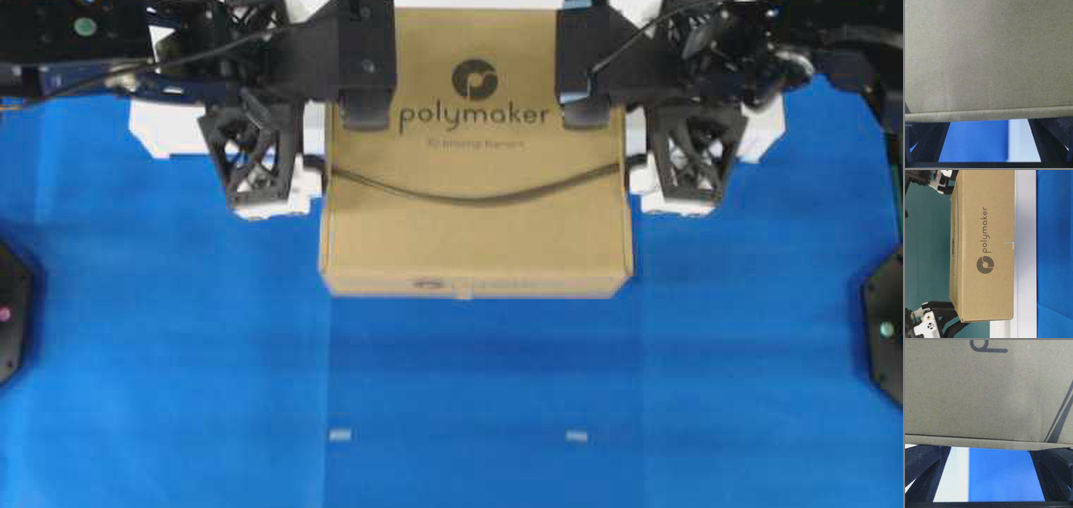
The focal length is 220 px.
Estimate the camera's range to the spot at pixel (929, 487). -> Around 0.120 meters.
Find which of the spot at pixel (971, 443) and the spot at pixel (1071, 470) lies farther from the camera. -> I think the spot at pixel (971, 443).
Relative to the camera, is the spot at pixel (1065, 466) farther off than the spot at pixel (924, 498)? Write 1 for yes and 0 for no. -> 0
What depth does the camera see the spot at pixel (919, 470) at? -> Maybe 0.104 meters.
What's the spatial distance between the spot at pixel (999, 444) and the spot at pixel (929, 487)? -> That's roughly 0.044 meters.
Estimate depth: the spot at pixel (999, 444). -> Approximately 0.121 meters.
